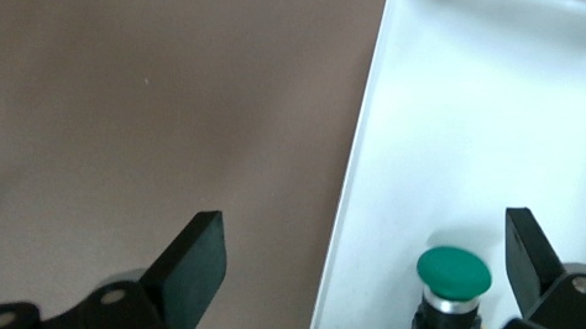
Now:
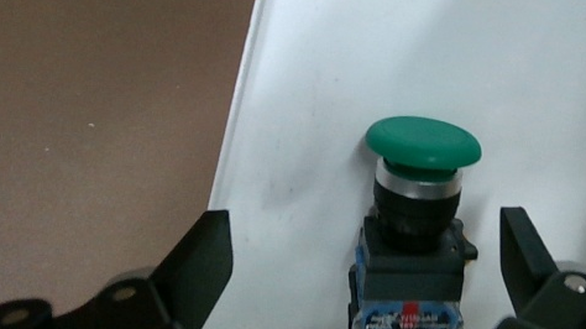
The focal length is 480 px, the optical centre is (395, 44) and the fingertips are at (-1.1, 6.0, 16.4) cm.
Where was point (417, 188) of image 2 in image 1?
[449, 305]
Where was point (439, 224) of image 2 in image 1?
out of view
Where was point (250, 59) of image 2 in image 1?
[342, 208]
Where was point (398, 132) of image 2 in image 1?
[437, 265]
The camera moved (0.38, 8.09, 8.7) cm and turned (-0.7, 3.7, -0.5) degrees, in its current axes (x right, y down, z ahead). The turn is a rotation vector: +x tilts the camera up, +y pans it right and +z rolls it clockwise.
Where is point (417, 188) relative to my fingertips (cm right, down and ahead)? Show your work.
Match in image 1: (449, 305)
Lens distortion: small
With the camera's turn undone = (449, 305) rotated by (0.7, -3.7, 0.5) degrees = (415, 296)
Shift in y = 296 - 188 = 108 px
Pixels from centre = 296 - 44 = 252 px
Depth = (focal length · move down - pixels from centre · move ahead) / shift = (480 · 8.09 - 252 · 8.7) / 108 = (3883.2 - 2192.4) / 108 = 1690.8 / 108 = 15.7 cm
Right of the camera = (x - centre x) · depth / focal length = (417 - 395) · 15.7 / 480 = 0.7 cm
Down from the camera = (y - centre y) · depth / focal length = (188 - 44) · 15.7 / 480 = 4.7 cm
From the fingertips = (right, down, depth) - fingertips = (0.7, 4.7, 15.7) - (-1.1, 6.0, 16.4) = (1.8, -1.3, -0.7) cm
Between the fingers? maybe
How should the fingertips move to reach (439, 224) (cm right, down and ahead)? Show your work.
Match in image 1: out of view, so can't triangulate
Depth by eye ≈ 15.3 cm
Right of the camera = (x - centre x) · depth / focal length = (439 - 395) · 15.3 / 480 = 1.4 cm
Down from the camera = (y - centre y) · depth / focal length = (224 - 44) · 15.3 / 480 = 5.7 cm
From the fingertips = (right, down, depth) - fingertips = (1.4, 5.7, 15.3) - (-1.1, 6.0, 16.4) = (2.5, -0.3, -1.1) cm
Between the fingers? maybe
